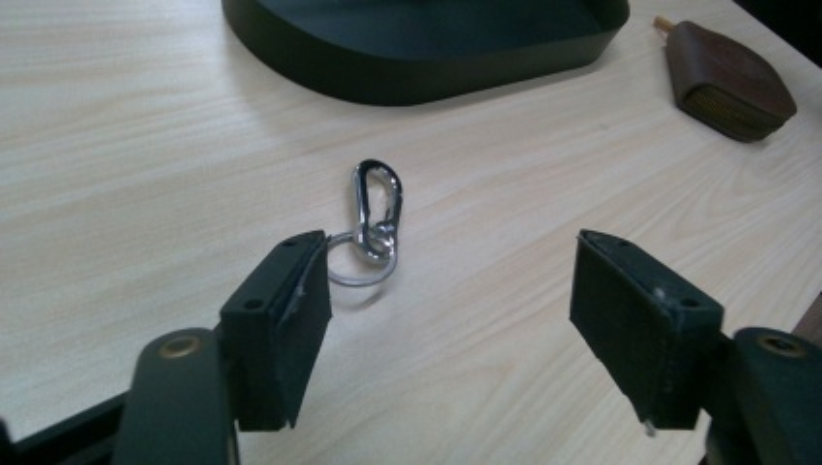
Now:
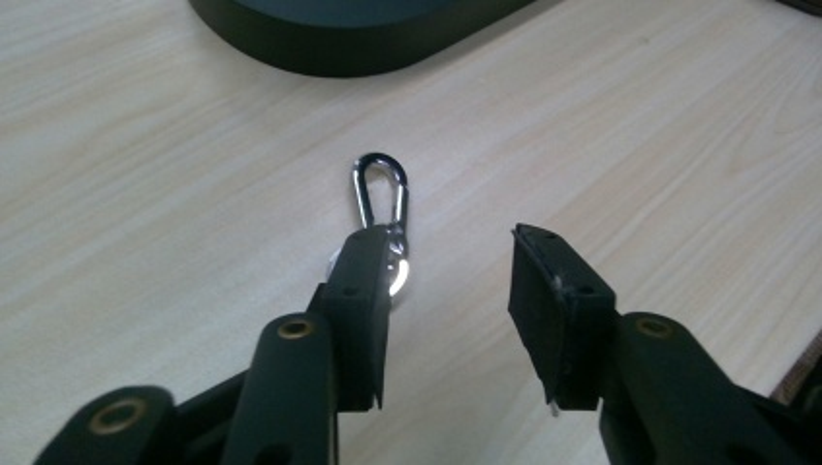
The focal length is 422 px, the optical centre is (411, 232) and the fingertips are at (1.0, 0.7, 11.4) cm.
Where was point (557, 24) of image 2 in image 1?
[536, 101]
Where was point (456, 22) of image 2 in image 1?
[457, 77]
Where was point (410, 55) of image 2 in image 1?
[413, 95]
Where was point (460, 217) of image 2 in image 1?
[446, 231]
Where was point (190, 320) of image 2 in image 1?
[171, 276]
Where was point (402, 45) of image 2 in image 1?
[408, 84]
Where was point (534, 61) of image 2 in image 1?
[516, 123]
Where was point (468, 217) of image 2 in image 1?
[453, 232]
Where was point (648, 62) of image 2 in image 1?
[607, 143]
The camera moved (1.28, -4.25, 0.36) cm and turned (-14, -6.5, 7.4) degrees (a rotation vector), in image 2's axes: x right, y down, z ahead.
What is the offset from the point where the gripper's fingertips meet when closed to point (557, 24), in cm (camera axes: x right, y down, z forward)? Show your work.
In image 1: (536, 101)
Lens distortion: small
Without the rotation = (536, 101) rotated by (14, 6.5, -7.4) degrees = (581, -55)
Shift in y = -55 − 24 = -79 px
Pixels from centre = -55 − 232 = -287 px
Depth = (focal length × move down − pixels from centre × move ahead) ÷ shift = (422 × (-4.25) − (-287) × 0.36) ÷ (-79) = (-1793.5 − (-103.32)) ÷ (-79) = -1690.18 ÷ (-79) = 21.4 cm
Right of the camera ≈ 7.5 cm
Down from the camera ≈ -10.7 cm
From the fingertips = (right, down, depth) − fingertips = (7.5, -10.7, 21.4) − (1.0, 0.7, 11.4) = (6.5, -11.4, 10.0) cm
Between the fingers? no
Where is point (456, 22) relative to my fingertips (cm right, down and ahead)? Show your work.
In image 1: (457, 77)
Lens distortion: small
Without the rotation = (457, 77) rotated by (14, 6.5, -7.4) degrees = (485, -68)
Shift in y = -68 − 22 = -90 px
Pixels from centre = -68 − 232 = -300 px
Depth = (focal length × move down − pixels from centre × move ahead) ÷ shift = (422 × (-4.25) − (-300) × 0.36) ÷ (-90) = (-1793.5 − (-108)) ÷ (-90) = -1685.5 ÷ (-90) = 18.7 cm
Right of the camera = (x − centre x) × depth ÷ focal length = (456 − 411) × 18.7 ÷ 422 = 2.0 cm
Down from the camera = (y − centre y) × depth ÷ focal length = (22 − 232) × 18.7 ÷ 422 = -9.3 cm
From the fingertips = (right, down, depth) − fingertips = (2.0, -9.3, 18.7) − (1.0, 0.7, 11.4) = (1.0, -10.0, 7.3) cm
Between the fingers? no
